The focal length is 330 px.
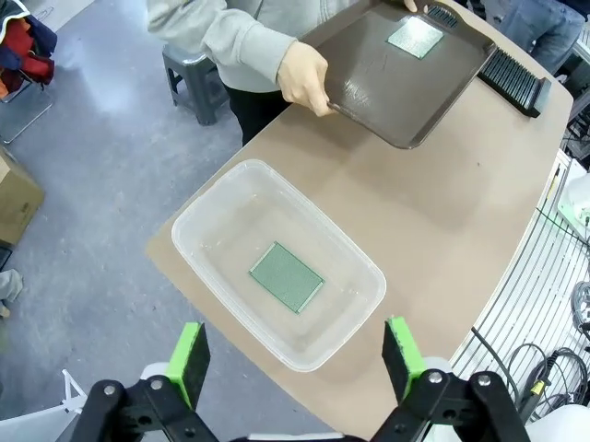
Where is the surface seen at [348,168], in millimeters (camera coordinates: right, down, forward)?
(109, -114, 668)

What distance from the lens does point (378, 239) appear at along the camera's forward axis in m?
0.626

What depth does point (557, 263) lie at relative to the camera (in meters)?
0.753

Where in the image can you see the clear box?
(226, 216)

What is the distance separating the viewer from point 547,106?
0.746m

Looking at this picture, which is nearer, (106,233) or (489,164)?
(489,164)

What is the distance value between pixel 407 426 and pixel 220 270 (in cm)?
55.4

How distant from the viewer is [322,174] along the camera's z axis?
0.663 metres

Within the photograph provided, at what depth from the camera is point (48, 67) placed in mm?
1574

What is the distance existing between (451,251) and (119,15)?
2.822 meters

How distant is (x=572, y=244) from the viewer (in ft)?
2.522

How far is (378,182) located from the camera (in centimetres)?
66.0

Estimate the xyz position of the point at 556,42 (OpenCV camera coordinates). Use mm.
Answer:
(1196, -837, 1005)

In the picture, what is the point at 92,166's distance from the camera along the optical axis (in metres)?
1.624

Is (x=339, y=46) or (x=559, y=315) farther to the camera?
(x=559, y=315)

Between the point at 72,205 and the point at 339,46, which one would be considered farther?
the point at 72,205

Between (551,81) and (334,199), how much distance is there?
87.5cm

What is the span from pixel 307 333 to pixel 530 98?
85.7cm
